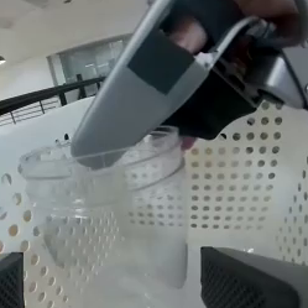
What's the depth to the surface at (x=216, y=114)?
147 mm
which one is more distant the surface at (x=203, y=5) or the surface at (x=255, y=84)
The surface at (x=255, y=84)
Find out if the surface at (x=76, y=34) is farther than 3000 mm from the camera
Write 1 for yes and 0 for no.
1
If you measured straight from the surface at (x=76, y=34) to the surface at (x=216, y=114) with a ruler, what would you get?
5967 mm
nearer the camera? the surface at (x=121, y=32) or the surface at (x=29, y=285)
The surface at (x=29, y=285)
